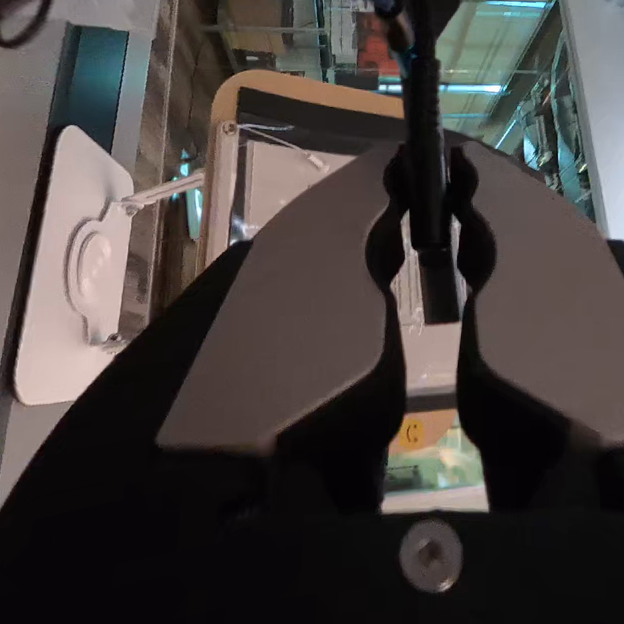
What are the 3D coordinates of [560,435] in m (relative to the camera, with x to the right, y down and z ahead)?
(0.030, 0.015, 0.066)

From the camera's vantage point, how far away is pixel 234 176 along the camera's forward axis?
1.529 ft

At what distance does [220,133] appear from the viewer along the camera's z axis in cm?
46.1

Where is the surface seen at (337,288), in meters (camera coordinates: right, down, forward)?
(0.004, -0.004, 0.088)

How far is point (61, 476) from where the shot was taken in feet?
0.245

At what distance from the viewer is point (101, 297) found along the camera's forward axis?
579mm

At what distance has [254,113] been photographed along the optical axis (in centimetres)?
48.5

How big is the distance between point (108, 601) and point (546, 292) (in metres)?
0.063

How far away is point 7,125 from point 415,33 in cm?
40.0

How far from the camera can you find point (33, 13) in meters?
0.405

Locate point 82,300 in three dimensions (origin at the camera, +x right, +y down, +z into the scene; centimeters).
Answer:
(-19.3, -1.9, 54.4)

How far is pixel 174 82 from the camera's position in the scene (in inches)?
123.95

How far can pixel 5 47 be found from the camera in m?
0.405

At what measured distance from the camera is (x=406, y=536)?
0.190ft

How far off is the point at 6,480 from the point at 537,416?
484 mm
